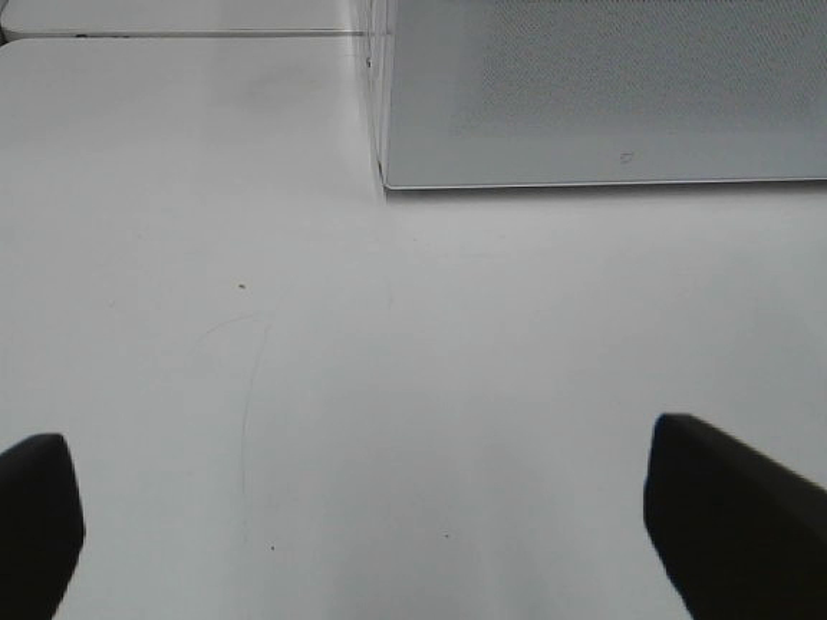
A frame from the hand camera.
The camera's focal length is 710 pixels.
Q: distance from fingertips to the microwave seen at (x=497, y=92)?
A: Roughly 41.4 centimetres
